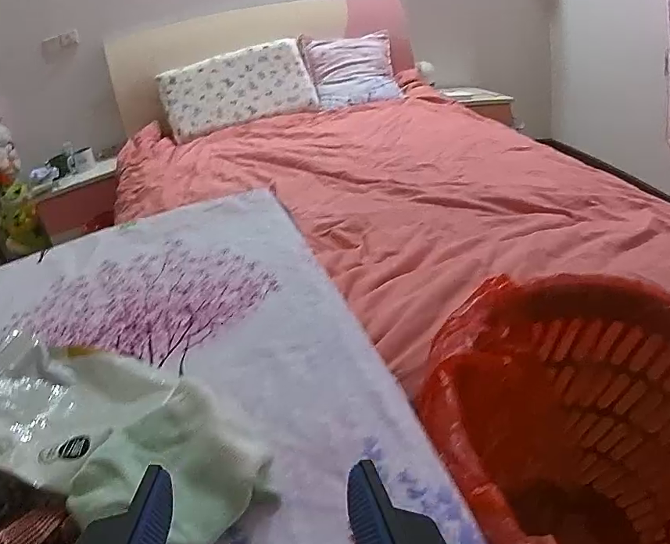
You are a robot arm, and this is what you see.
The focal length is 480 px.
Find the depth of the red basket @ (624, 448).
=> Somewhere near 0.37 meters.
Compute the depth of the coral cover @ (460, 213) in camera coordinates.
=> About 1.06 meters.
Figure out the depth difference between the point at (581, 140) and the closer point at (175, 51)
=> Something like 0.77 meters.
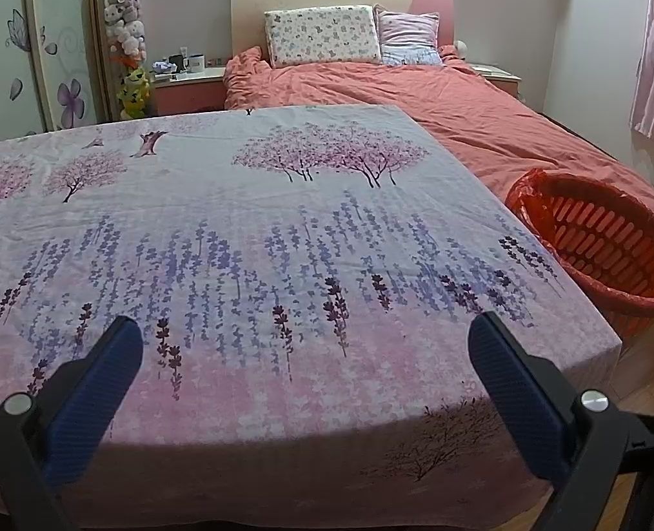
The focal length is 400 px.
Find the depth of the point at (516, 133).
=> Somewhere near 1.33 meters.
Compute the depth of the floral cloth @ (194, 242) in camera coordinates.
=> About 0.35 meters.
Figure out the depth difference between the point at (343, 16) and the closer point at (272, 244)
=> Something like 1.62 meters.
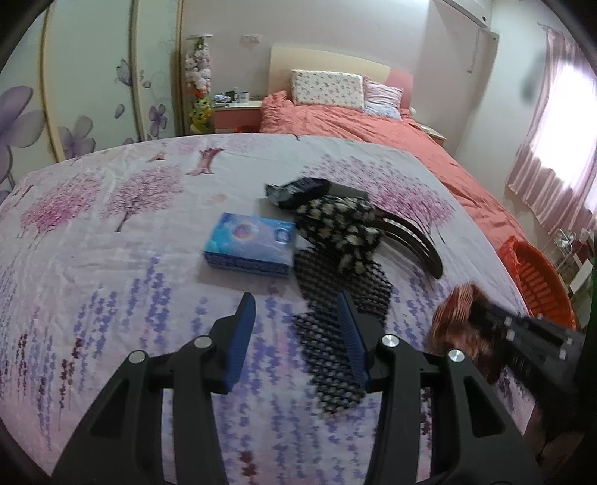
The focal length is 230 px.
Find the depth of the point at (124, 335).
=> Somewhere near 0.13 meters.
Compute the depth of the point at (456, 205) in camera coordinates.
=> About 0.32 meters.
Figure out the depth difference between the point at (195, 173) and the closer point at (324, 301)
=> Something like 0.12 meters.
